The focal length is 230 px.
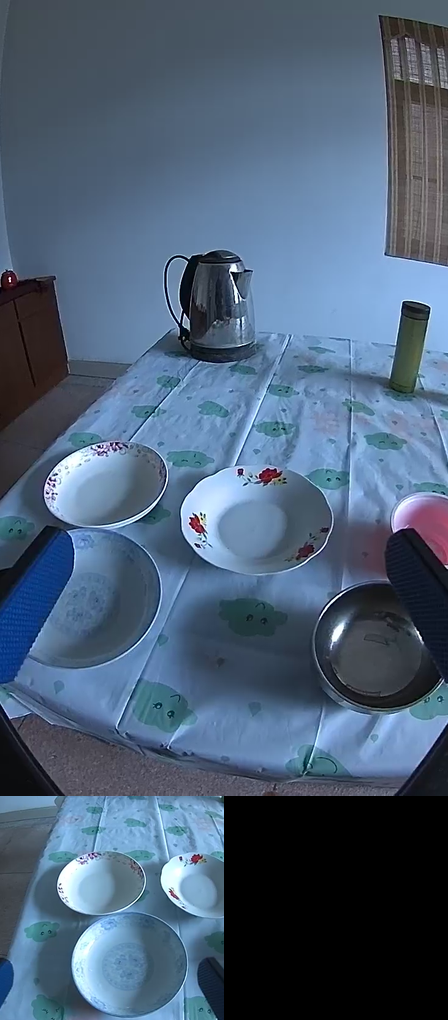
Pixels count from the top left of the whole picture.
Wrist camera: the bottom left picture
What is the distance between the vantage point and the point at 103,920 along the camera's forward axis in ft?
1.23

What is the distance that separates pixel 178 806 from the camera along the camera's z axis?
657 millimetres

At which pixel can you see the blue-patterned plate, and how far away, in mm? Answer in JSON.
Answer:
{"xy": [129, 963], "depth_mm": 352}

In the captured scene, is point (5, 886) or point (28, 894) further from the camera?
point (5, 886)

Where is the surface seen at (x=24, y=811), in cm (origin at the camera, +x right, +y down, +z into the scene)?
(-96.8, -106.8, 217.8)

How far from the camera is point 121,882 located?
46.2 cm

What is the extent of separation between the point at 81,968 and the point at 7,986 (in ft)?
0.80

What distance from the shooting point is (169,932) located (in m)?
0.35

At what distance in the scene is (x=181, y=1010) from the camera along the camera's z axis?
0.30 meters

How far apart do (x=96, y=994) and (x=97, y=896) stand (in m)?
0.20

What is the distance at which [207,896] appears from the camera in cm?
42.6

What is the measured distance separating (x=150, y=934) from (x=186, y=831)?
35.0cm

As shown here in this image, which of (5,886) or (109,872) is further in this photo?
(5,886)

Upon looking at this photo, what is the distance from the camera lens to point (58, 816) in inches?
25.80

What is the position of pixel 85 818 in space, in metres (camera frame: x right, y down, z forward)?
(-0.079, -0.272, 0.636)

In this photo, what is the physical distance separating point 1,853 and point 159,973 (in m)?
2.04

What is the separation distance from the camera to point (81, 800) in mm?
712

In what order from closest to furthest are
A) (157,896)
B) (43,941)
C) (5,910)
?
(43,941) → (157,896) → (5,910)
